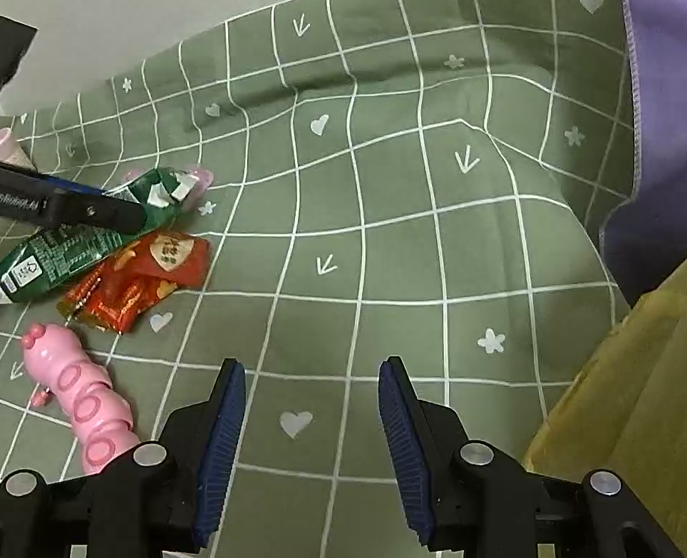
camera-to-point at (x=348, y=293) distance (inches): 9.8
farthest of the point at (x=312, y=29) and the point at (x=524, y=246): point at (x=312, y=29)
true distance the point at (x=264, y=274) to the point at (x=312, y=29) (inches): 6.5
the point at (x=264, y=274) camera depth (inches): 10.4
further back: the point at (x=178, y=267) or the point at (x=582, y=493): point at (x=178, y=267)
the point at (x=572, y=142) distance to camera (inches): 10.3
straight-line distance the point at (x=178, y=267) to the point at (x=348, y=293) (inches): 4.0
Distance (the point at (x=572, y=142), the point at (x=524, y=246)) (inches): 4.2
